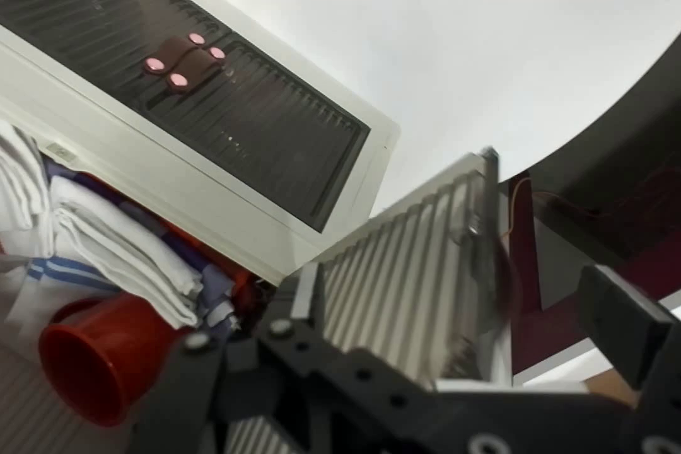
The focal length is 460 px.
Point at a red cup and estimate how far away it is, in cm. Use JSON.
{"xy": [102, 349], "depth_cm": 32.1}
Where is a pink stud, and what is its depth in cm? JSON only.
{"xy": [156, 67], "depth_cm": 41.5}
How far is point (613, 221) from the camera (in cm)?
137.4
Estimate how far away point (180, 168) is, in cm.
36.4
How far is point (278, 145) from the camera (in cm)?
44.7
